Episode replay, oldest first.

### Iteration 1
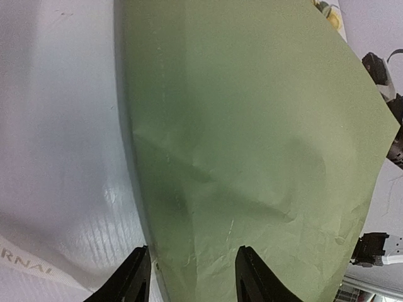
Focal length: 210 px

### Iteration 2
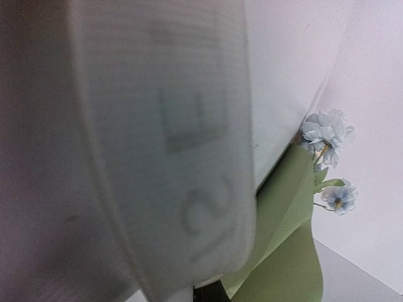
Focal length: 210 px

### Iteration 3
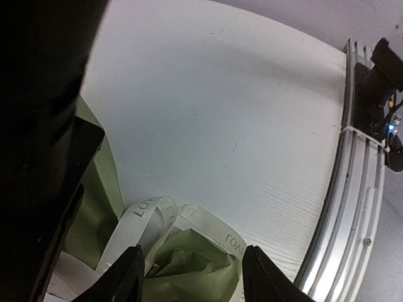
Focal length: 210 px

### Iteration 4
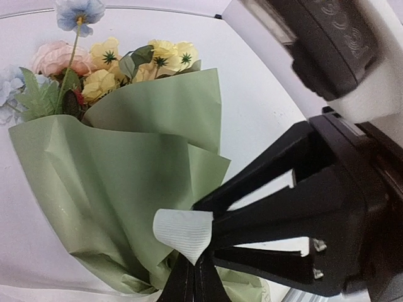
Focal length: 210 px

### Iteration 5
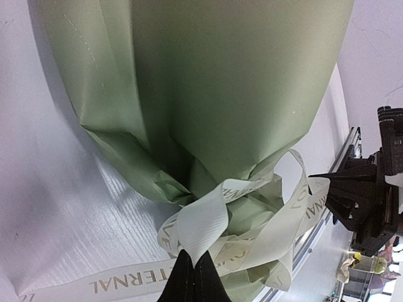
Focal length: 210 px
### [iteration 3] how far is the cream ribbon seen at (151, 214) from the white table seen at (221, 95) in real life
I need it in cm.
22.0 centimeters

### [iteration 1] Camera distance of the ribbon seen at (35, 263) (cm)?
9.1 centimeters

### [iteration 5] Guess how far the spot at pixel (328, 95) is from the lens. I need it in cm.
43.7 centimeters

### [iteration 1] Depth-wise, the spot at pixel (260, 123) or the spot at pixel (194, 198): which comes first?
the spot at pixel (194, 198)

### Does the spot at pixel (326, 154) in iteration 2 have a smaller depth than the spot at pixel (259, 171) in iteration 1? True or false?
false

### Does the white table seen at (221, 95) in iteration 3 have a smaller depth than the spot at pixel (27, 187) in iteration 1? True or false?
false

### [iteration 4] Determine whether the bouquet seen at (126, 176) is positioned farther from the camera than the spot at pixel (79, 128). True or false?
false

